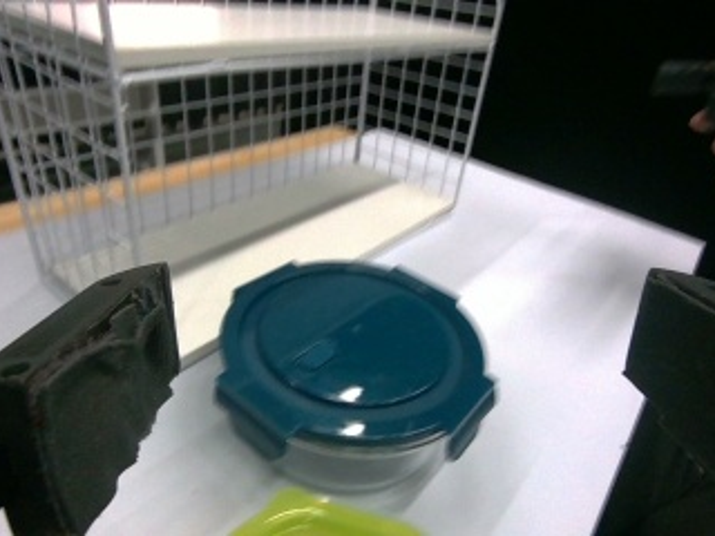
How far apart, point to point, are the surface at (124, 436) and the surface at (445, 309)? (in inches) 9.7
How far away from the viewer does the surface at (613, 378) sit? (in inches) 14.5
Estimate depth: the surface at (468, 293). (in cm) 44.4
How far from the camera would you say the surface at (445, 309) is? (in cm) 30.2
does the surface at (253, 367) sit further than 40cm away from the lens no
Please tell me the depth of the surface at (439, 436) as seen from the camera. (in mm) 227
